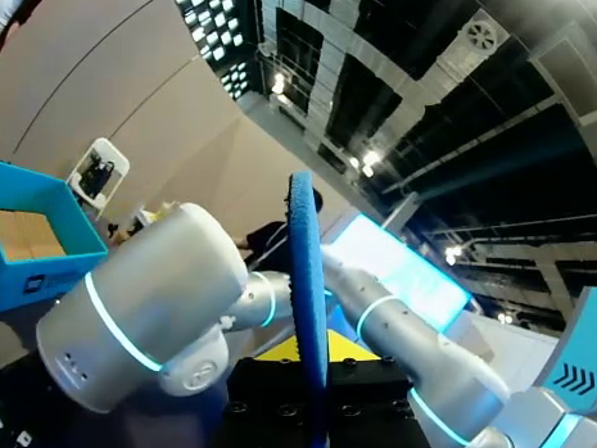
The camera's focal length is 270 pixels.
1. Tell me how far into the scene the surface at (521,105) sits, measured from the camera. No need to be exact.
3.1 meters
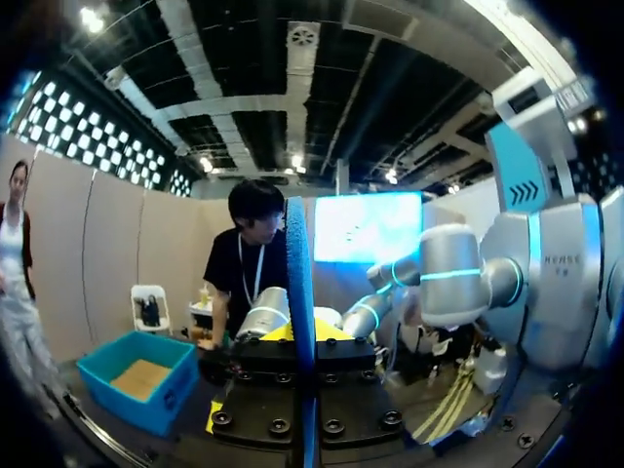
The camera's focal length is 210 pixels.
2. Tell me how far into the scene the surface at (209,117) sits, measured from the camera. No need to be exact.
5.0 meters
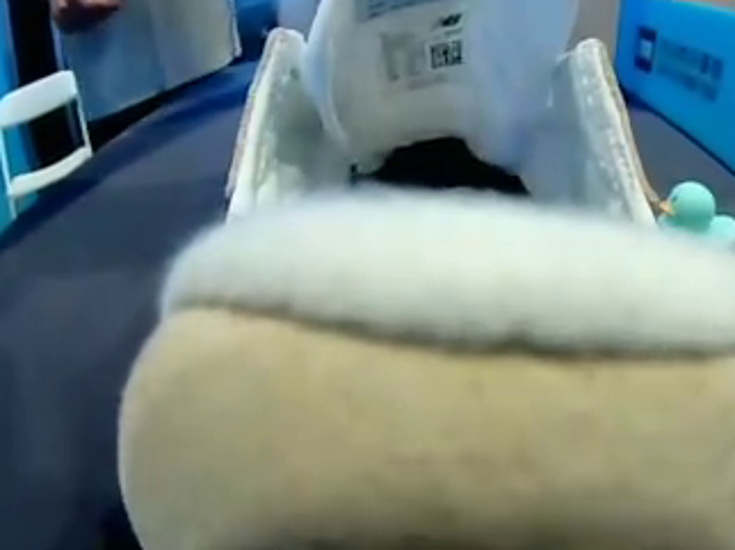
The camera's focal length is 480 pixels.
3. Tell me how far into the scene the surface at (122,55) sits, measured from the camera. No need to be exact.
0.6 meters
